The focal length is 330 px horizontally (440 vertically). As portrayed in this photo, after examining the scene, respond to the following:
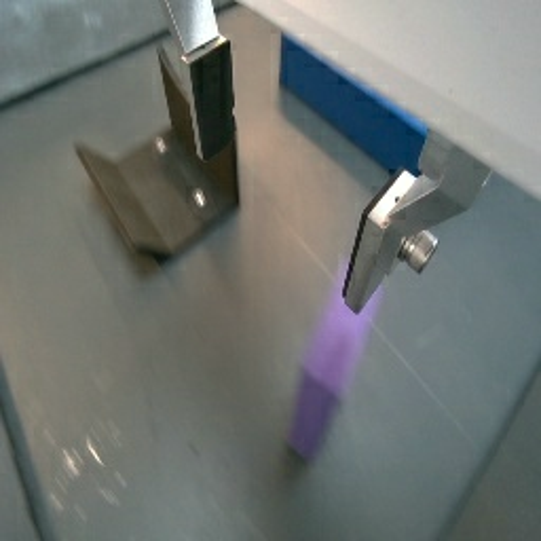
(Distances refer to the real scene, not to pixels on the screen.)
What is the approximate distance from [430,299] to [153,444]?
239 millimetres

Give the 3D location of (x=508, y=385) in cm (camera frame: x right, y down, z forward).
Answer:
(18.7, 6.6, 25.0)

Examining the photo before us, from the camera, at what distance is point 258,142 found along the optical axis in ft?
1.215

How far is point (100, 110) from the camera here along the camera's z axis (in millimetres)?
394

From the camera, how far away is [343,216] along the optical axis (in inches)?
12.73

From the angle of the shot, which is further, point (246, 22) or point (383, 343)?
point (246, 22)

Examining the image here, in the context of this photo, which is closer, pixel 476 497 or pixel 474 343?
pixel 476 497

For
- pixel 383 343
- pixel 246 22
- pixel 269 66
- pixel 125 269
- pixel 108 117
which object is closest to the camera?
pixel 383 343

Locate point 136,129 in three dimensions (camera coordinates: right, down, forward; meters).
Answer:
(-0.148, -0.122, 0.378)

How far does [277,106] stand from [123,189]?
0.642 ft

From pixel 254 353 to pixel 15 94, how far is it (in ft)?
1.267

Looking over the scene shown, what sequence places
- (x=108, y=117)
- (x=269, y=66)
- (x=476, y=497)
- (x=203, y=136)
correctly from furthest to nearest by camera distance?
(x=269, y=66)
(x=108, y=117)
(x=476, y=497)
(x=203, y=136)

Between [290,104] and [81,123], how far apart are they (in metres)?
0.248

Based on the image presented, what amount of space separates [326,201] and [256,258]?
0.288 ft

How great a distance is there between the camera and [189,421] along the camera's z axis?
23.7 cm

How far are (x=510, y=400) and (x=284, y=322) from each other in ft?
0.576

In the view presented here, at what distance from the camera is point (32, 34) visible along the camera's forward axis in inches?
15.72

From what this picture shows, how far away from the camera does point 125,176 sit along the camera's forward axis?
33.4 centimetres

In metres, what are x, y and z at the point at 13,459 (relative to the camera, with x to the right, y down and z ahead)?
(-0.166, 0.094, 0.216)

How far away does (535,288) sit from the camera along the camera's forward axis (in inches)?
11.39

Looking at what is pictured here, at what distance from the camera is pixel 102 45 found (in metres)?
0.433

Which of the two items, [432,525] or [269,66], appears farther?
[269,66]

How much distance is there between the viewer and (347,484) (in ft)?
0.721
